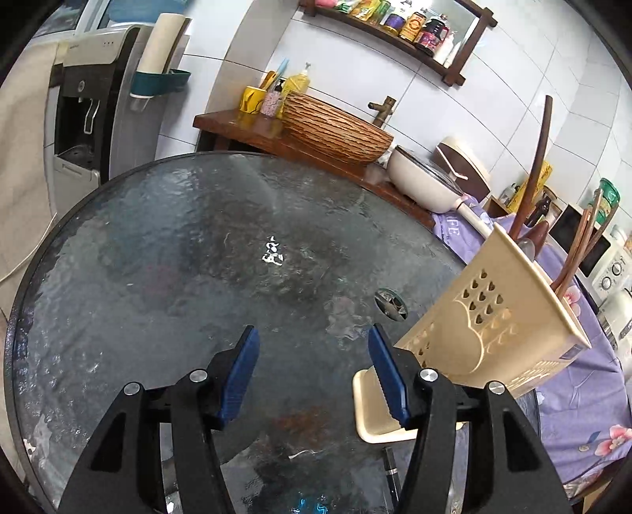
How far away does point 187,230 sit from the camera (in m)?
0.223

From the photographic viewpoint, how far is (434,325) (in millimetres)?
123

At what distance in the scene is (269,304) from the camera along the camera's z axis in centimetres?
20.5

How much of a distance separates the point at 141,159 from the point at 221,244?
0.695 meters

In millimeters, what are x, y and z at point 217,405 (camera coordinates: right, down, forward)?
(-31, 44, 63)

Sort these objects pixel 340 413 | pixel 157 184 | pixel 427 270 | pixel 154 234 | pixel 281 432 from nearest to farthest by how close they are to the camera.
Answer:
pixel 281 432, pixel 340 413, pixel 154 234, pixel 157 184, pixel 427 270

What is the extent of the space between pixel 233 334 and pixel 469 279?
0.161 m

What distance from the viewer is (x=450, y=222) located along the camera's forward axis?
27.71 inches

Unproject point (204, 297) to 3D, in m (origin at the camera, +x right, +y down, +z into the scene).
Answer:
(-0.090, 0.026, 0.180)

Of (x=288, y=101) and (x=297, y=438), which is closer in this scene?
(x=297, y=438)

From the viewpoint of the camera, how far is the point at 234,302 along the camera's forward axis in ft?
0.622

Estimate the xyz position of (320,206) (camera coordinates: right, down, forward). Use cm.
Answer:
(0.7, -9.6, 38.8)

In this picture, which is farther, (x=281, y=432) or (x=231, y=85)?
(x=231, y=85)

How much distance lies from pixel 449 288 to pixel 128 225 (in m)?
0.278

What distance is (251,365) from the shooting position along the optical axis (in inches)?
3.87

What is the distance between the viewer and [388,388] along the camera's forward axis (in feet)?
0.266

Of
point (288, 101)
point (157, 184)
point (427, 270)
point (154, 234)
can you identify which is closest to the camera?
point (154, 234)

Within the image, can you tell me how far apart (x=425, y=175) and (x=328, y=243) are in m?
0.488

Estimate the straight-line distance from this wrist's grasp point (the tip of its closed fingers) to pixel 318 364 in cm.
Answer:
6.7

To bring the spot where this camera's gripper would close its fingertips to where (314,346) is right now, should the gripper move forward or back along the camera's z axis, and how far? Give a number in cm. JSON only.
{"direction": "forward", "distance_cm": 6.2}

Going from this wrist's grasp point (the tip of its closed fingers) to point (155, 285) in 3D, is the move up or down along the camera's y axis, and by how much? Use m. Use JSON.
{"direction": "up", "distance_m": 0.019}

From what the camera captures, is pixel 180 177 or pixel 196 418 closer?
pixel 196 418

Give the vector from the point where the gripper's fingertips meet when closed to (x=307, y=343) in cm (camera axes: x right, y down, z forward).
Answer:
(-0.7, 2.9, 6.2)

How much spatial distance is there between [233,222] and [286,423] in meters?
0.215

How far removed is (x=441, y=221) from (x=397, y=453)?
72.9 cm

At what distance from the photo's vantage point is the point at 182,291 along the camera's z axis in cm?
17.3

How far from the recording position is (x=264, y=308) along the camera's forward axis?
0.654 feet
